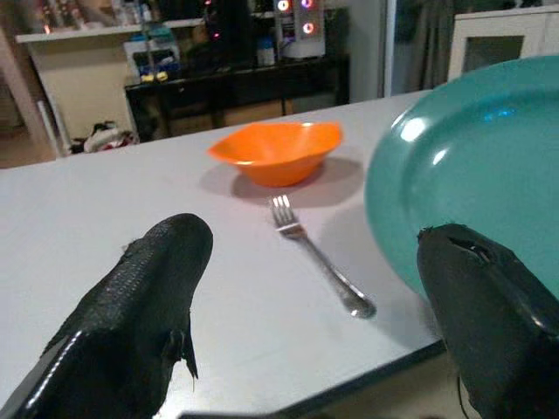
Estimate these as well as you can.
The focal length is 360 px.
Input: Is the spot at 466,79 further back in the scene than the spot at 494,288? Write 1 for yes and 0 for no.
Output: 1
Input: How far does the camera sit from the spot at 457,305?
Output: About 8.2 cm.
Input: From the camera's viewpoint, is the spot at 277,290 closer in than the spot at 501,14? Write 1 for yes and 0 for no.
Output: 1
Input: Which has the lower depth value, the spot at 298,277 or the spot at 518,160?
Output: The spot at 518,160.
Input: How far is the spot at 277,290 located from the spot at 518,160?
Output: About 20.3 cm.
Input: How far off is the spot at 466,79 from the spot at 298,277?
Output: About 20.7 cm.
